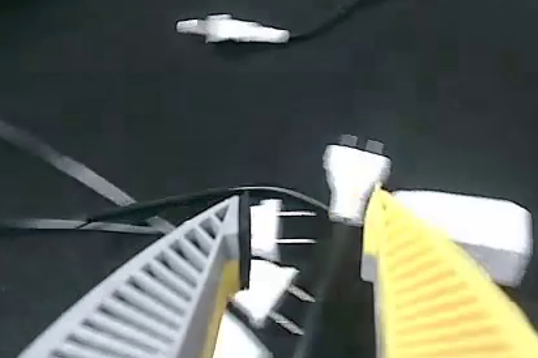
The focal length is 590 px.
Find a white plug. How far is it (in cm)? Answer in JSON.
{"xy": [351, 175], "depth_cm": 26.5}
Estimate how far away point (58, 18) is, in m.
0.35
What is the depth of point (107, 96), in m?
0.31
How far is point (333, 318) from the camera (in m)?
0.23
